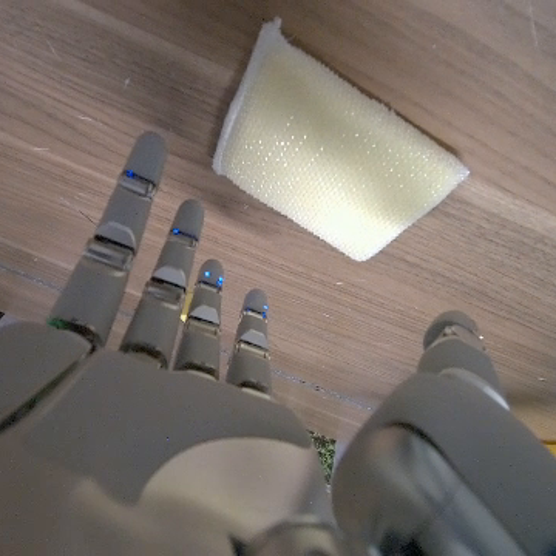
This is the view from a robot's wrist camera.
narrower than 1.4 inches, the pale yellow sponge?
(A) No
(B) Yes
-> A
